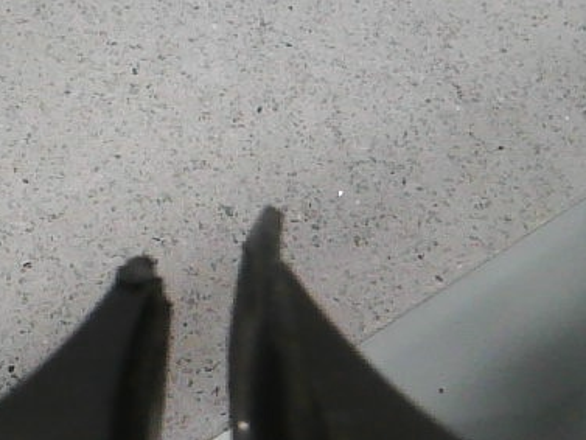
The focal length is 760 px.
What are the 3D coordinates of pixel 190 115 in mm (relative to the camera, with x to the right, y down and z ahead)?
(-48, -48, 351)

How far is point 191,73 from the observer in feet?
1.172

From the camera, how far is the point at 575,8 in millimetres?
405

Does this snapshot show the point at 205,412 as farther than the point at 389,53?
No

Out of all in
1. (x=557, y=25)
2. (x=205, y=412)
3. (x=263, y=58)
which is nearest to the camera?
(x=205, y=412)

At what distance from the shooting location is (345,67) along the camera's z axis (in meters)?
0.372

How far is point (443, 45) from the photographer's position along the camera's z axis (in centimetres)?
38.5

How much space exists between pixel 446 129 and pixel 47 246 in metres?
0.193

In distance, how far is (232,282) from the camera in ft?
1.085

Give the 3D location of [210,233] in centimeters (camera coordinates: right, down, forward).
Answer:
(-3.6, 0.6, 33.5)

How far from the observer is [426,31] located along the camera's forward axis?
15.21 inches

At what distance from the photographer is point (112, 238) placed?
327 millimetres

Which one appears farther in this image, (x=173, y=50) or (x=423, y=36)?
(x=423, y=36)

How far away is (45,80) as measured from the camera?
34.4 cm

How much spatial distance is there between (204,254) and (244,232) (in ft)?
0.068

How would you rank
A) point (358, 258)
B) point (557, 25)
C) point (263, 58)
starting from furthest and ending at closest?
point (557, 25), point (263, 58), point (358, 258)

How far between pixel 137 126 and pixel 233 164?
48mm

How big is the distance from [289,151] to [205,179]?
0.137 feet

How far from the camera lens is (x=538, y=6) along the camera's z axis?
401mm

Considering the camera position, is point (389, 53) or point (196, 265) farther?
point (389, 53)

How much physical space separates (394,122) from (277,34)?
0.233ft

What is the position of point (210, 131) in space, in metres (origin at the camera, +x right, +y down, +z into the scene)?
(-0.038, -0.041, 0.350)

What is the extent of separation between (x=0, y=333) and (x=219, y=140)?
0.413 ft
